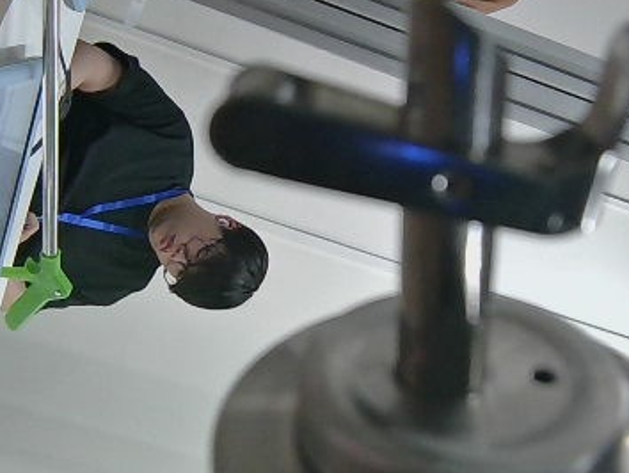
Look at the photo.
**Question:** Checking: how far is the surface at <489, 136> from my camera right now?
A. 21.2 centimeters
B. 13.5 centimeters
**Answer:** B

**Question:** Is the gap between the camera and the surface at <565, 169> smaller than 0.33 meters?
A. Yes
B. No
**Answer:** A

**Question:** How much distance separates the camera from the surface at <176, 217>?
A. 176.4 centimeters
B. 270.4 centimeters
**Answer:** A

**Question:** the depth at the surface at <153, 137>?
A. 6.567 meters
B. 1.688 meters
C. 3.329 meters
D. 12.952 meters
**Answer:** B

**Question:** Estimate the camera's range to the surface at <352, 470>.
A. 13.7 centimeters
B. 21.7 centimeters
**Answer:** A

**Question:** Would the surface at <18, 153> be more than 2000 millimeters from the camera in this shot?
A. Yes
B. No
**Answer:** B

